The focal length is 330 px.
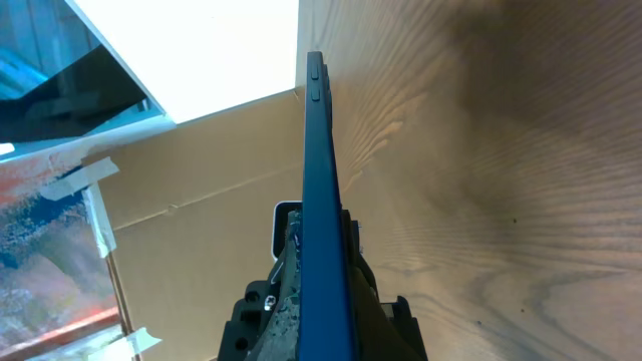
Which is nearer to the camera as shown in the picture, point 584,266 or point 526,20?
point 526,20

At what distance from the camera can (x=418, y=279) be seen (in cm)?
52.3

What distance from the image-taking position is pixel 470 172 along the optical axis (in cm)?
30.0

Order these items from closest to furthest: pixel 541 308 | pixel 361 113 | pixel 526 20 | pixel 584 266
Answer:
pixel 526 20
pixel 584 266
pixel 541 308
pixel 361 113

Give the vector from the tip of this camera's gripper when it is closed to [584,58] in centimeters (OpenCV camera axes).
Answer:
(14.4, -10.0, 7.9)

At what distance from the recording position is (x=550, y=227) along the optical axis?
0.770 feet

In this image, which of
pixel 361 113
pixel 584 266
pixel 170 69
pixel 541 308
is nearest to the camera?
pixel 584 266

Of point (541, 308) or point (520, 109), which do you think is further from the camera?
point (541, 308)

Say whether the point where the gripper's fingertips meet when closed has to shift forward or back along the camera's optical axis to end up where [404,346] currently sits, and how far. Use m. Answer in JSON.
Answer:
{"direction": "back", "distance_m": 0.036}

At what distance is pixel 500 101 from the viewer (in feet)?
0.785

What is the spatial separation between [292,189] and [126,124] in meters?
0.464

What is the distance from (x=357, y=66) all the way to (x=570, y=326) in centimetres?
37.4

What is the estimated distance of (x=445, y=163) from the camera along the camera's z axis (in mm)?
335

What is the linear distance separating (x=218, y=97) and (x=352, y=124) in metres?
0.429

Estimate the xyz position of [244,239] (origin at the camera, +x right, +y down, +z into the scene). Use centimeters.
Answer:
(-18.2, 14.9, 80.6)

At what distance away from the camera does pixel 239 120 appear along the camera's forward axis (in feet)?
2.872

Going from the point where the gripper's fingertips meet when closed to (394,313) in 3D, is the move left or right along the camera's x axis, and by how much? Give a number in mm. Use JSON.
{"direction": "right", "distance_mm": 44}

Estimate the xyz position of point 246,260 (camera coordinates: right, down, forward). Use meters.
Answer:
(-0.175, 0.198, 0.795)

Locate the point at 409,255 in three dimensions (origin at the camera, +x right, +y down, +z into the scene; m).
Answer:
(0.148, 0.123, 0.524)

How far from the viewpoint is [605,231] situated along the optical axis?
19.6cm

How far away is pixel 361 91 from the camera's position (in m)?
0.481

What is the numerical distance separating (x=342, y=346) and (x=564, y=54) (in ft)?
0.687

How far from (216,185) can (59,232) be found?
38.7 centimetres

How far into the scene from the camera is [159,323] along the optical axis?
0.757 metres

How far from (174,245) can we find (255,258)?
0.660 ft

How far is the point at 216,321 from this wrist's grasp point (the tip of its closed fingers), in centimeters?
77.1

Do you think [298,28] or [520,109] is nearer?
[520,109]
